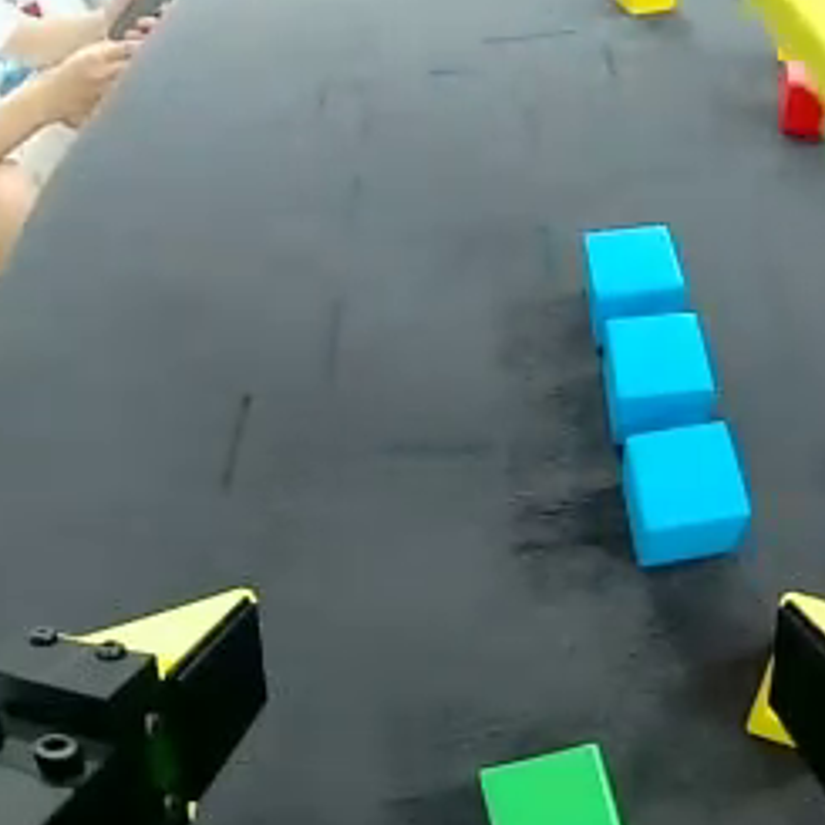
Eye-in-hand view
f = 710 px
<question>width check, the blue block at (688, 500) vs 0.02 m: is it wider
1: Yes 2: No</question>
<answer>1</answer>
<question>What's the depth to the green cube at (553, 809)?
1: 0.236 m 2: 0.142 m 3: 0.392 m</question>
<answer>2</answer>
